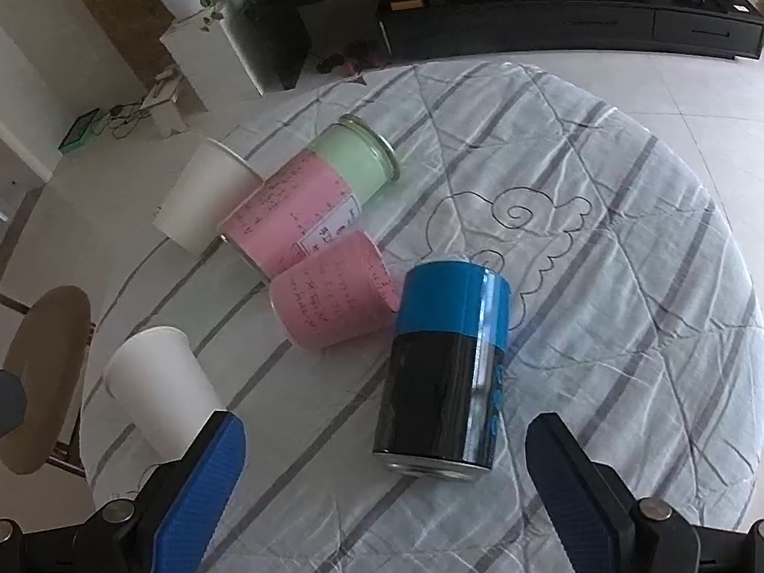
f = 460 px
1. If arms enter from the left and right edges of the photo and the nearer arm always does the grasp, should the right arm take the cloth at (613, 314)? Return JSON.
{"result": "yes"}
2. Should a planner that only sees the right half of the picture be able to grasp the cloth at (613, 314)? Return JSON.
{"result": "yes"}
